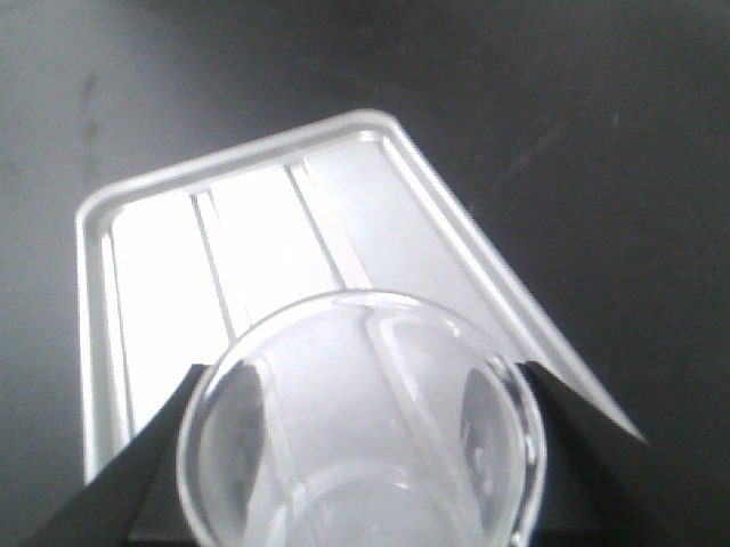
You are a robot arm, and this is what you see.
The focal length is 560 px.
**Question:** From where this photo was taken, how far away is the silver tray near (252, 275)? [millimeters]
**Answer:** ~213 mm

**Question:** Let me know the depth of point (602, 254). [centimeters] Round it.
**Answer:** ~21 cm

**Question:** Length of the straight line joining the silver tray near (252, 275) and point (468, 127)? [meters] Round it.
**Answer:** ~0.12 m

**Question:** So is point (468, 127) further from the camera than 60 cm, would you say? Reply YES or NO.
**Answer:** NO

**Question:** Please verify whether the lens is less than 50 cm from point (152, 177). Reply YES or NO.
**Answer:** YES

